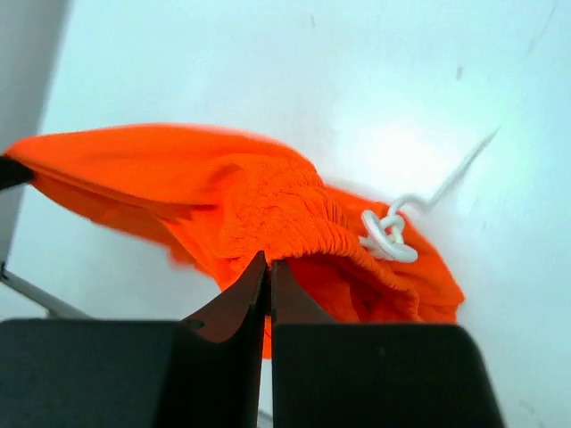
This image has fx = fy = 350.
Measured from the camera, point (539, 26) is 39.6 centimeters away.
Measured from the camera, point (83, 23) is 68.9 centimeters away.
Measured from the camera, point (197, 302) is 53.0 centimeters away.
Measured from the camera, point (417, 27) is 44.7 centimeters away.
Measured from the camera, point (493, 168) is 39.9 centimeters away.
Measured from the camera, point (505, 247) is 38.8 centimeters away.
